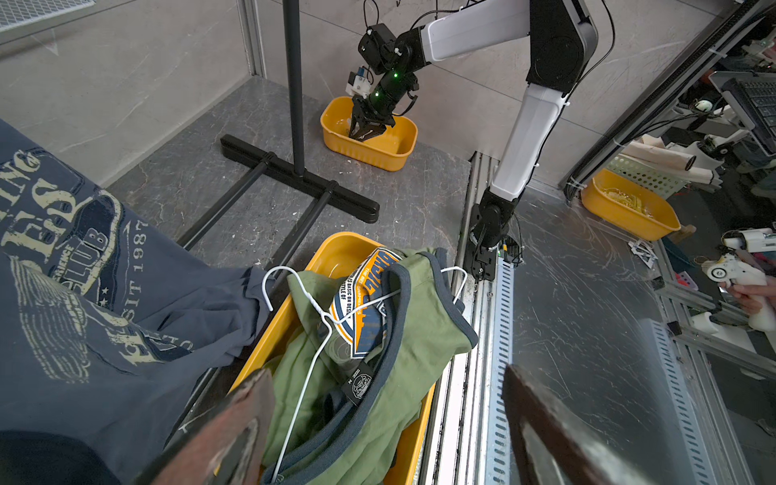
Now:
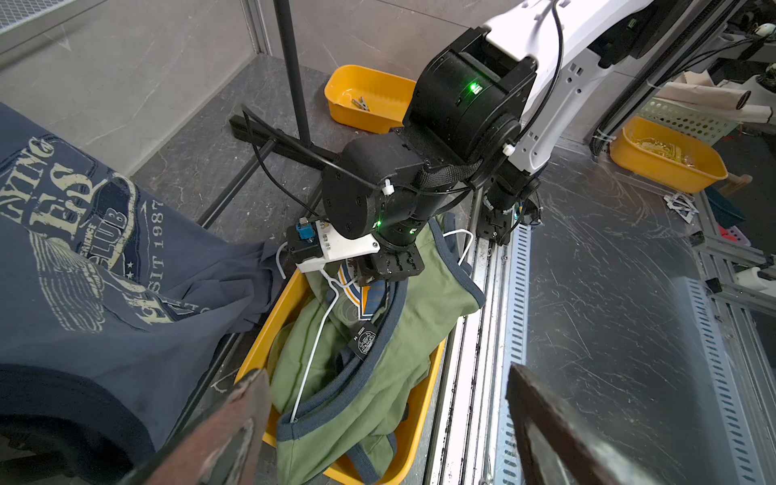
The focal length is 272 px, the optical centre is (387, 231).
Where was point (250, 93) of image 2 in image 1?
[243, 113]
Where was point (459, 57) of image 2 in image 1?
moved
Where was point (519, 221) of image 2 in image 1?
[502, 258]
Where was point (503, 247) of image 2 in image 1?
[489, 284]
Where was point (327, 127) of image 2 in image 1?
[320, 154]
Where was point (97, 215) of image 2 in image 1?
[77, 236]
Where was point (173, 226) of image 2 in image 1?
[153, 248]
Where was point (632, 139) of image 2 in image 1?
[600, 188]
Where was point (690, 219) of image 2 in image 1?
[651, 265]
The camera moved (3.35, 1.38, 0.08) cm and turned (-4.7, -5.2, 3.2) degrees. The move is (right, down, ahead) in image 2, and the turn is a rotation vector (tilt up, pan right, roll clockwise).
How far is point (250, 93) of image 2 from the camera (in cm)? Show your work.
Match in image 1: (243, 113)
Lens distortion: small, but non-square pixels can throw off triangulation
Depth by eye ≈ 72.9 cm
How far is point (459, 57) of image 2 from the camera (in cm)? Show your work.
Match in image 1: it moved, so can't triangulate
Depth by eye ≈ 21.2 cm
